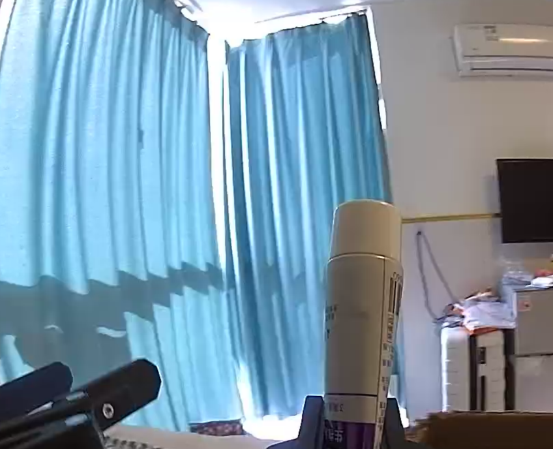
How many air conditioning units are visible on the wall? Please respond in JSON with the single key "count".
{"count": 1}
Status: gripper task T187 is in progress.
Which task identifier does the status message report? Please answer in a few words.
Task T187.
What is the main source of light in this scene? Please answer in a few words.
Daylight through the curtains.
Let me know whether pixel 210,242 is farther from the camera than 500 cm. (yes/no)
no
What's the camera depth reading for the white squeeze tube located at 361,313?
9 cm
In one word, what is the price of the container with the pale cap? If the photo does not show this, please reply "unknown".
Unknown
